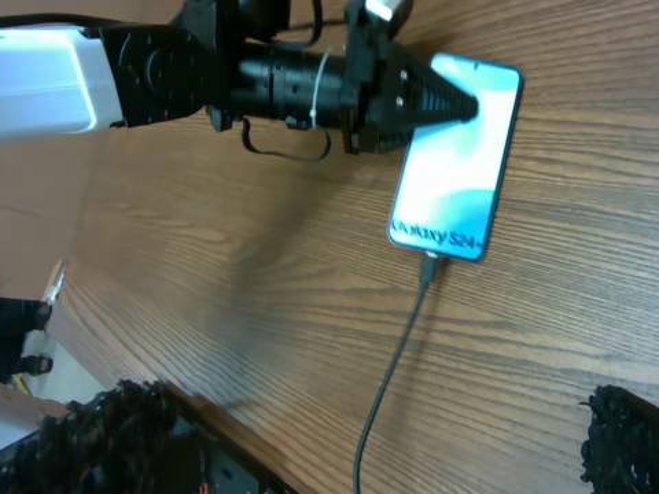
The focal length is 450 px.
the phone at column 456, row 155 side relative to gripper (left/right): Right.
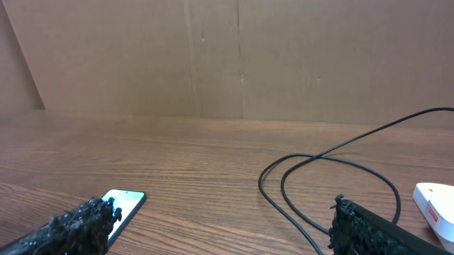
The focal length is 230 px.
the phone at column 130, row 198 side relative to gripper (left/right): Left.
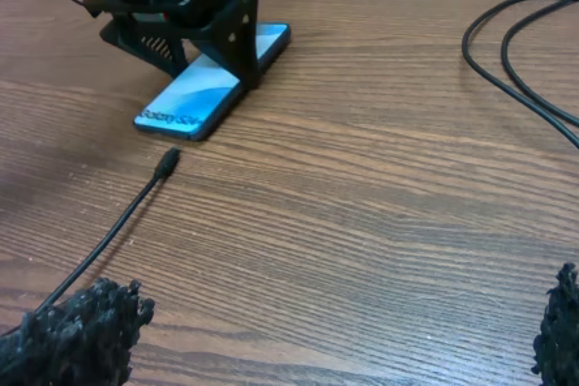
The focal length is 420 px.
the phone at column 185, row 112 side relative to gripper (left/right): Left.
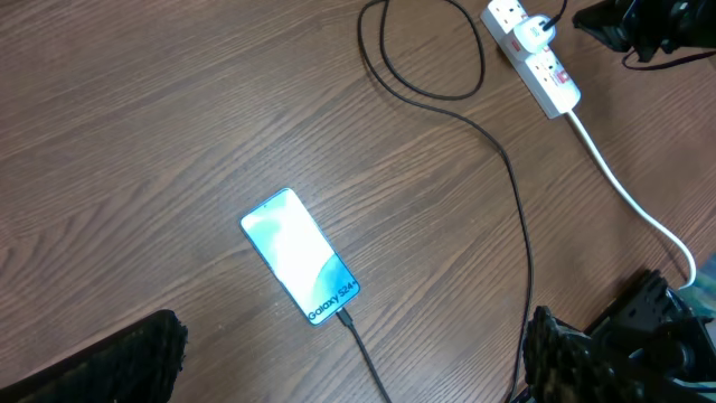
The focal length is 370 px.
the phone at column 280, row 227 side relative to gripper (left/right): Left.
